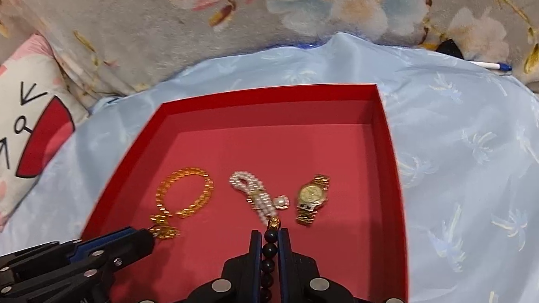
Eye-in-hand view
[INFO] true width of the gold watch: 0.021 m
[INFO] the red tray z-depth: 0.248 m
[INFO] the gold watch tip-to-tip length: 0.041 m
